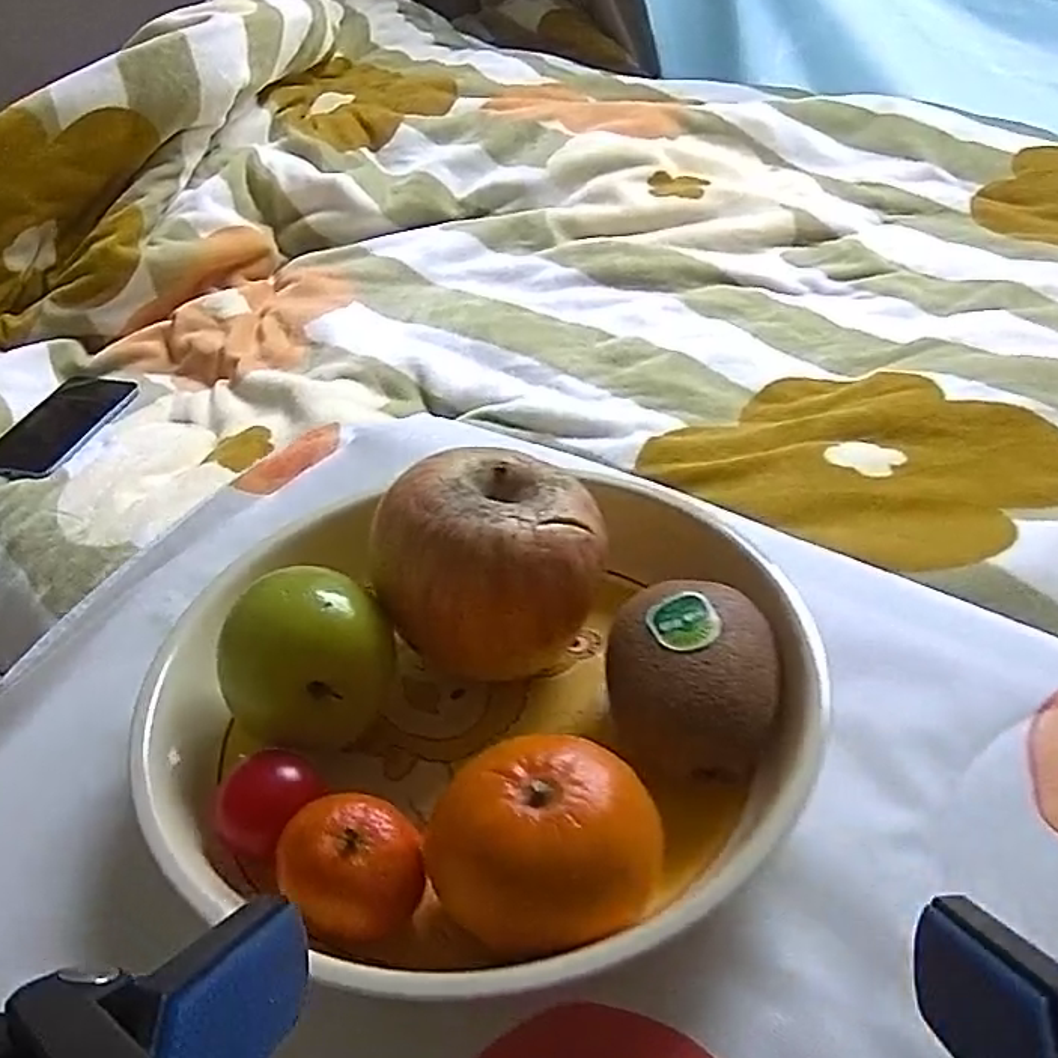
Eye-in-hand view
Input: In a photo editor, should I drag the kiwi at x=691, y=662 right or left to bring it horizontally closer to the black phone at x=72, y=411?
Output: Left.
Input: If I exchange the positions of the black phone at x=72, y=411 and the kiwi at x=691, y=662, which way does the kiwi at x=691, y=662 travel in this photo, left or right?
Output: Left.
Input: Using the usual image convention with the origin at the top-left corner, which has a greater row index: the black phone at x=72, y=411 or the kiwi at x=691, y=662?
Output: The kiwi.
